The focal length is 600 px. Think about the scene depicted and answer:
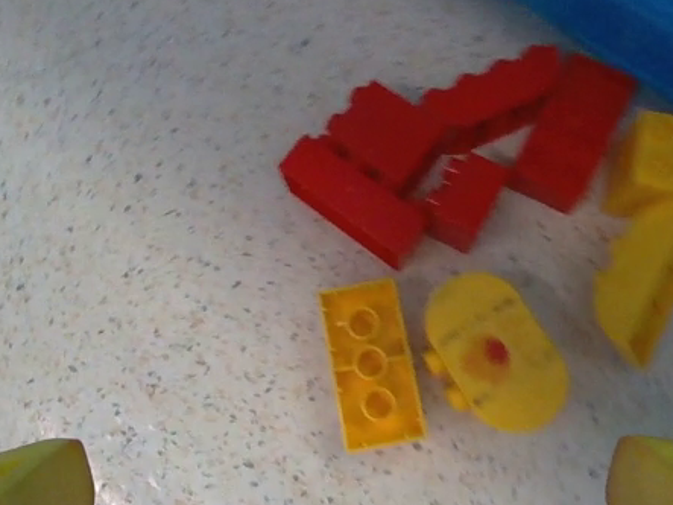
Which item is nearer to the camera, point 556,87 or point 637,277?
point 637,277

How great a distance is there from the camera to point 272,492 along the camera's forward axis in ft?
0.81

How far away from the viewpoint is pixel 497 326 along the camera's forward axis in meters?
0.22

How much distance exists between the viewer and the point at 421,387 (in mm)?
251

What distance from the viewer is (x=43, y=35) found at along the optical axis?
0.31 meters

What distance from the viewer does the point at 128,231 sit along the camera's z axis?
0.28 m

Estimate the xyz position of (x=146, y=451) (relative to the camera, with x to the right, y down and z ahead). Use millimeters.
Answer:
(-81, 85, 254)

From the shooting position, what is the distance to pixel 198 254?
0.897 feet

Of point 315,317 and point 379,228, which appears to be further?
point 315,317

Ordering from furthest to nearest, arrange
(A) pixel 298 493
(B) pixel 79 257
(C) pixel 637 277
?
(B) pixel 79 257, (A) pixel 298 493, (C) pixel 637 277

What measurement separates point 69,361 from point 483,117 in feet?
0.69

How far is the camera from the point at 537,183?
0.25 meters

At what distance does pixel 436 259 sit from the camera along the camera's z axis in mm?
263

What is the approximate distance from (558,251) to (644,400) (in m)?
0.07

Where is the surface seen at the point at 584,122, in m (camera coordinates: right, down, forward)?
(0.105, -0.055, 0.251)

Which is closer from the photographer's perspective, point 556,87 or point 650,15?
point 650,15

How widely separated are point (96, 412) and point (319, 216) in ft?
0.43

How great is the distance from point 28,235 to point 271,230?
0.12 metres

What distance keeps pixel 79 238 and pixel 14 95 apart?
0.290 feet

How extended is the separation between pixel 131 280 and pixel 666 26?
246mm

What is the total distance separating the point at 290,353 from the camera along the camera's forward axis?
0.26 meters

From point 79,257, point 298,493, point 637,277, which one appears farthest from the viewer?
point 79,257

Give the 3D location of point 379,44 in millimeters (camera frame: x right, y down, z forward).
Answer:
(21, -102, 291)
